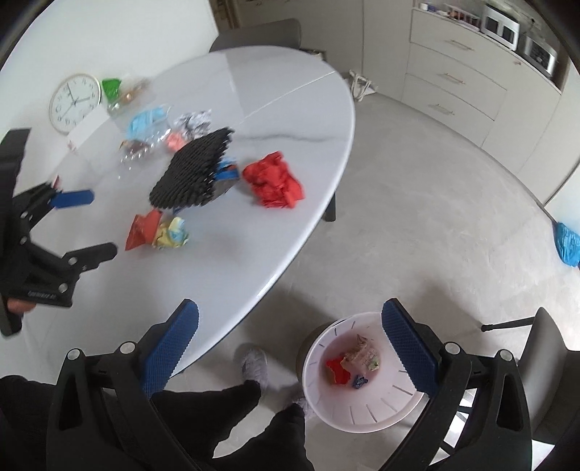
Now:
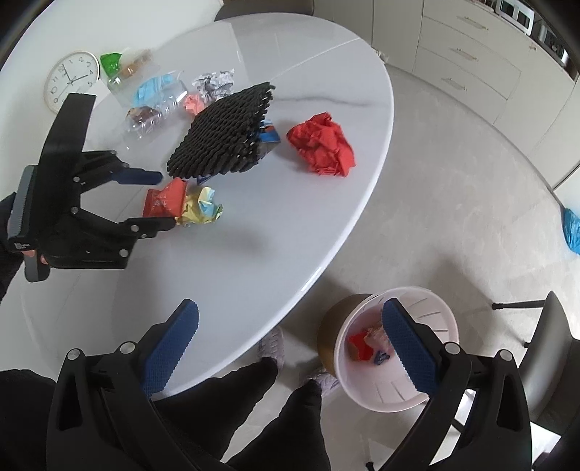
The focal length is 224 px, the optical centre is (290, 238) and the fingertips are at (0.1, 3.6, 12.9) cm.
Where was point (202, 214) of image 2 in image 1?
[172, 240]
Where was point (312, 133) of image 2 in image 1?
[260, 172]
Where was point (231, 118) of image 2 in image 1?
[196, 159]
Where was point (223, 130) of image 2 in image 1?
[189, 169]
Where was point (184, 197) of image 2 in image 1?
[158, 225]
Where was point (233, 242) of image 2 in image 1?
[197, 263]
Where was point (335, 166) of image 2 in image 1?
[282, 199]
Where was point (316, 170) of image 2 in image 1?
[265, 203]
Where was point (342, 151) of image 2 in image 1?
[288, 186]
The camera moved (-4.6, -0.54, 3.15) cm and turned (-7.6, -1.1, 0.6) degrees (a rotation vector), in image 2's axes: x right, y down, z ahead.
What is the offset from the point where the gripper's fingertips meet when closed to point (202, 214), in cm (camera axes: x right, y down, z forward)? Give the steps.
In image 1: (172, 240)
Lens distortion: too large to triangulate
Depth ≈ 19.9 cm
Right of the camera ≈ -8.3 cm
Down from the camera ≈ -2.3 cm
From the fingertips = (right, down, depth) − fingertips = (-8.3, -2.3, 19.9) − (0.1, 3.6, 12.9) = (-8.4, -5.9, 7.0) cm
Would closing now pinch that exact spot? no
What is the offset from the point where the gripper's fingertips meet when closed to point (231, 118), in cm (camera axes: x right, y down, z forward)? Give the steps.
In image 1: (196, 159)
Lens distortion: too large to triangulate
Depth ≈ 18.0 cm
Right of the camera ≈ -5.5 cm
Down from the camera ≈ -11.1 cm
From the fingertips = (right, down, depth) − fingertips = (-5.5, -11.1, 18.0) − (0.1, 3.6, 12.9) = (-5.6, -14.7, 5.1) cm
Would closing now pinch that exact spot? no
